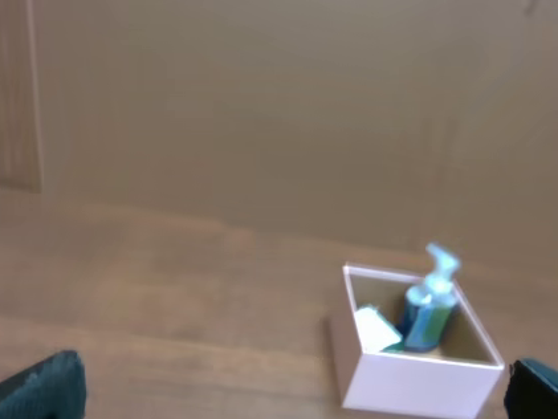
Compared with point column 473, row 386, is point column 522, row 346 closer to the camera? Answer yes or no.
no

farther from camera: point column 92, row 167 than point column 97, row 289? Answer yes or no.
yes

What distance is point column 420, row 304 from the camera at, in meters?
0.621 meters

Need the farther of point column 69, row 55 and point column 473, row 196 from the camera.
point column 473, row 196

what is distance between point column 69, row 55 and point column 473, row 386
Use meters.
0.833 meters

